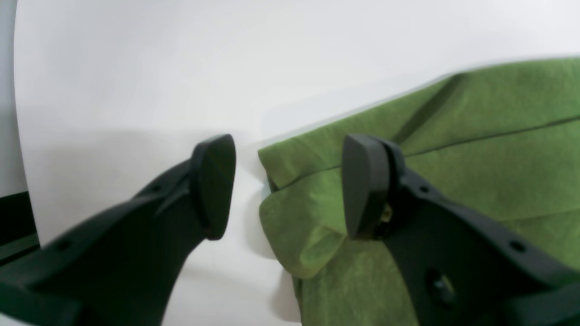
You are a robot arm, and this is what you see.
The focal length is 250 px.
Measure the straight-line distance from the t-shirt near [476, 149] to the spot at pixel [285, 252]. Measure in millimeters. I get 150 millimeters.
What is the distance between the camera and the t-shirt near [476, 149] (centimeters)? Close to 15.8 centimeters.
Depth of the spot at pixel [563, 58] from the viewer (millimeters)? The camera is 134 millimeters from the spot at pixel [563, 58].
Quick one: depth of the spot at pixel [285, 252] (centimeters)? About 19.0 centimeters.
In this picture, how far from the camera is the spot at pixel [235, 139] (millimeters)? The depth is 194 millimeters.
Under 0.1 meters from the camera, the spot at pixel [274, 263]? No.
